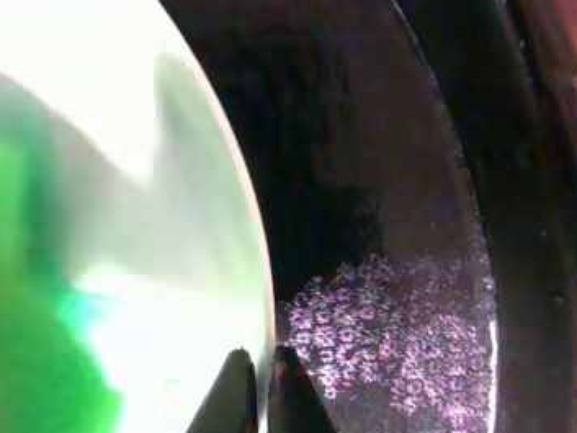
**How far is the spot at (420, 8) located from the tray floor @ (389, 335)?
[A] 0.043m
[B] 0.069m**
[B] 0.069m

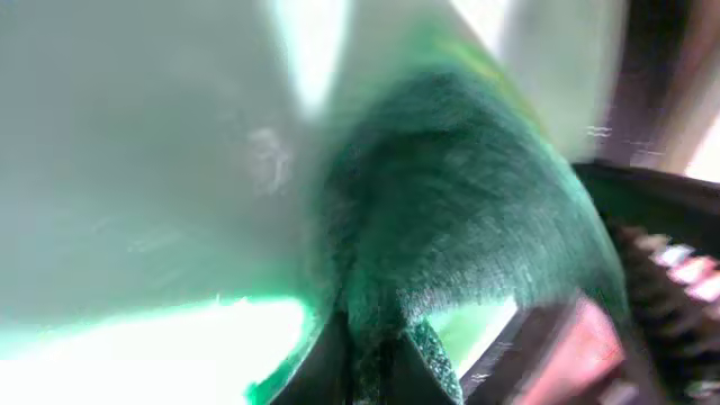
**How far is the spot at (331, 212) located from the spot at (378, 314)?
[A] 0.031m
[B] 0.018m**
[A] 0.031m

